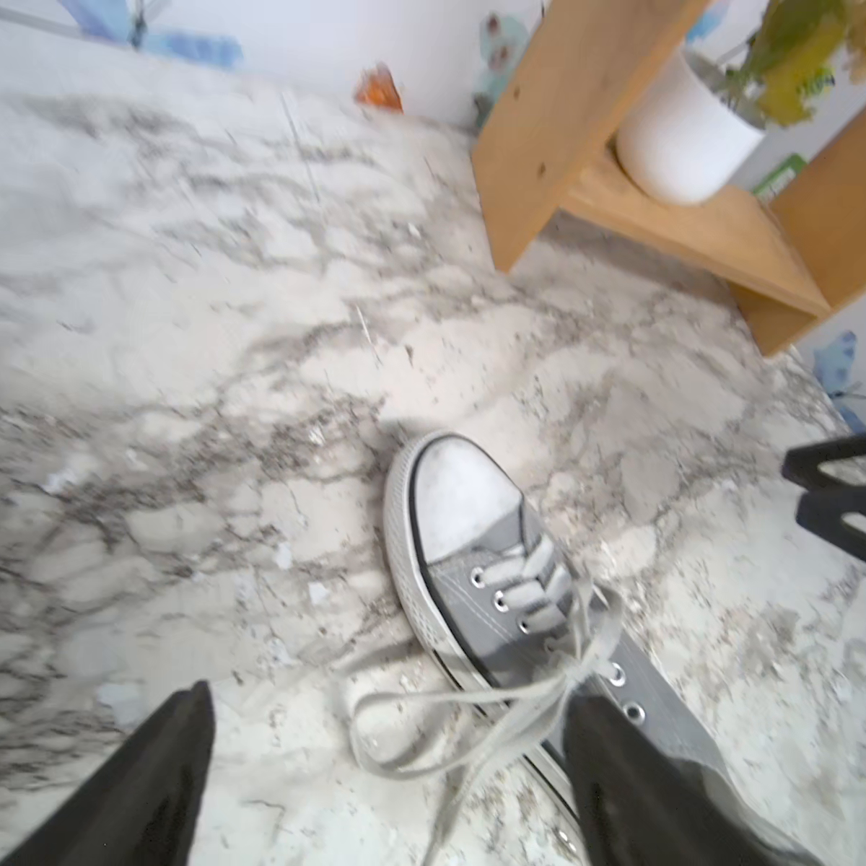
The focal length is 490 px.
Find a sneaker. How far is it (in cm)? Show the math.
Position in the image: (517, 623)
Opposite edges: (420, 777), (622, 633)
Size in pixels = sqrt((622 - 420)**2 + (777 - 633)**2) = 248 px
Physical size ~ 11.2 cm
Distance from the camera = focal length * physical size / size in pixels = 490 * 11.2 / 248 = 22.1 cm
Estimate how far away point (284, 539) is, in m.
0.240
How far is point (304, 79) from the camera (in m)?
0.423
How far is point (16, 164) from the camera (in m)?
0.269
